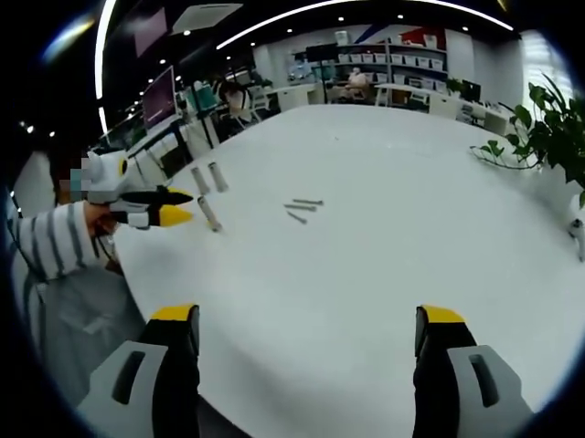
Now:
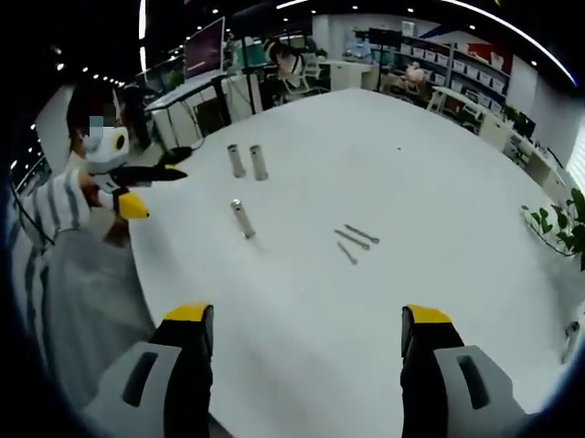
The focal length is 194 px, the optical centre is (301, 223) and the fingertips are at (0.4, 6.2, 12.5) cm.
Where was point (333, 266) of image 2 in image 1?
[287, 231]
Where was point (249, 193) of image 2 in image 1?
[215, 202]
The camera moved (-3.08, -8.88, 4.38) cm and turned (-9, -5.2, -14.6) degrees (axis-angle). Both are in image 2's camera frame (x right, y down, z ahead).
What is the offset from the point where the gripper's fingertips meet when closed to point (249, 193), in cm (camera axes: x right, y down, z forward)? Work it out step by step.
In image 1: (215, 202)
Lens distortion: too large to triangulate
Estimated depth ≈ 32.4 cm
Right of the camera ≈ -9.0 cm
Down from the camera ≈ -5.0 cm
Offset = (right, down, depth) - fingertips = (-9.0, -5.0, 32.4) - (0.4, 6.2, 12.5) = (-9.4, -11.2, 19.9) cm
If I closed now, would that point be between the fingertips? no
